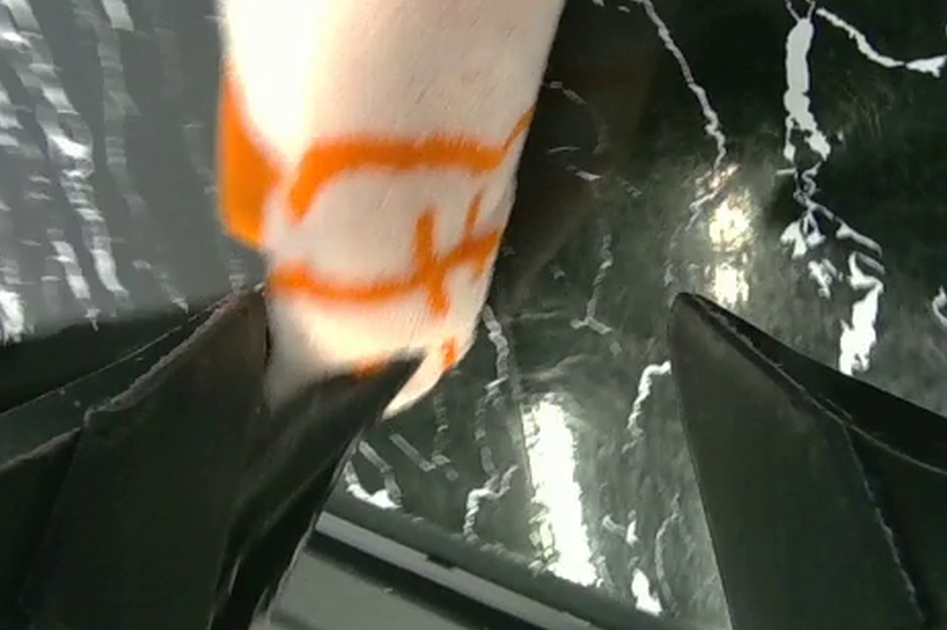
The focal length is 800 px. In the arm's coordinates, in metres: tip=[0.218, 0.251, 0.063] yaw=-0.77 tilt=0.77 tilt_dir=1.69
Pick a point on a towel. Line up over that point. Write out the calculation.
Towel: at (387, 33)
Going straight down, the gripper lands at: (596, 224)
Offset right in the picture ≈ -0.008 m
Offset up in the picture ≈ 0.052 m
Picture right, in the arm's axes = (cos(yaw), sin(yaw)) = (cos(-0.77), sin(-0.77)) = (0.718, -0.696)
Picture up, in the arm's axes = (-sin(yaw), cos(yaw)) = (0.696, 0.718)
Move = offset right * picture right + offset up * picture up = -0.008 * (0.718, -0.696) + 0.052 * (0.696, 0.718) = (0.030, 0.043) m
New position = tip + move = (0.218, 0.251) + (0.030, 0.043) = (0.248, 0.294) m
Length of the move = sqrt(0.030^2 + 0.043^2) = 0.052 m
Lined up before moving (within 0.02 m)? 0.052 >= 0.02, so no
